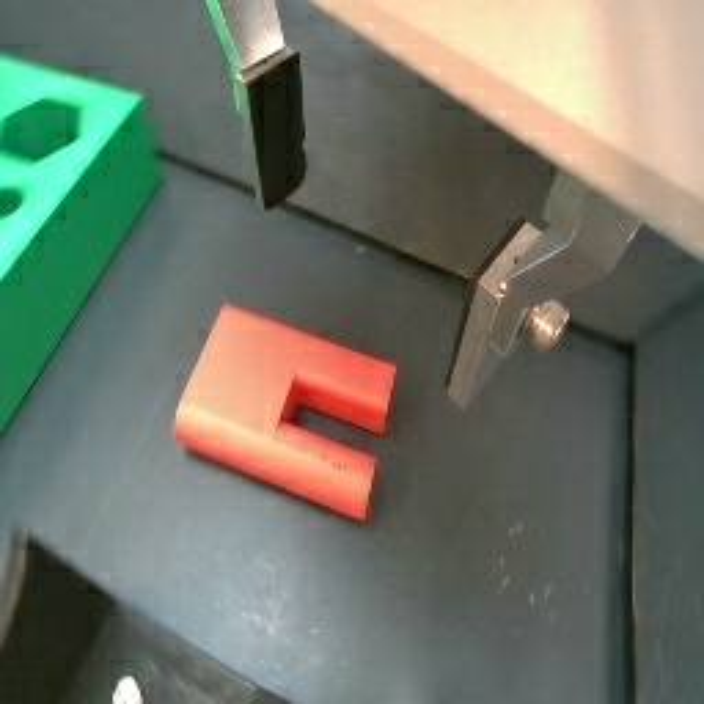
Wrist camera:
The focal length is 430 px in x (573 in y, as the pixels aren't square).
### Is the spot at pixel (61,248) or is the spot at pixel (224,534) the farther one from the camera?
spot at pixel (61,248)

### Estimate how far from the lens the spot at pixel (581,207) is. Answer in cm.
8.8

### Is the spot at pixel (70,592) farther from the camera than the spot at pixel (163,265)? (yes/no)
no

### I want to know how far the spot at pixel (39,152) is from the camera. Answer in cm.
28.8

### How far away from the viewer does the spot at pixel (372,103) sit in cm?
27.7

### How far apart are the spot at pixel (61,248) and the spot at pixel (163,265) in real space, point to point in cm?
5.8

